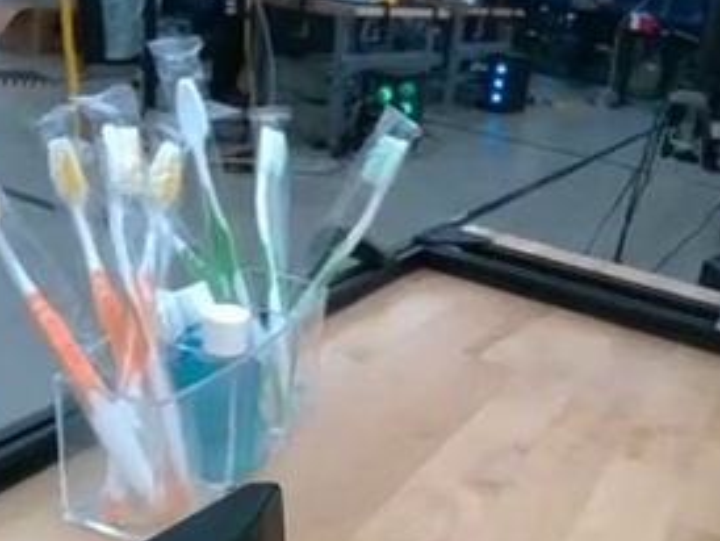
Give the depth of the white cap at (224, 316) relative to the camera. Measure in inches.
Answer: 16.5in
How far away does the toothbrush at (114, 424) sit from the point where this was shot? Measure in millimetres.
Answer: 384mm
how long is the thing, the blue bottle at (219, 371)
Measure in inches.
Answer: 3.5in
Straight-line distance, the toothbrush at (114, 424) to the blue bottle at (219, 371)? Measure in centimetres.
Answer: 5.4cm
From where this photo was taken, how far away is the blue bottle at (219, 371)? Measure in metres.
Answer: 0.410m
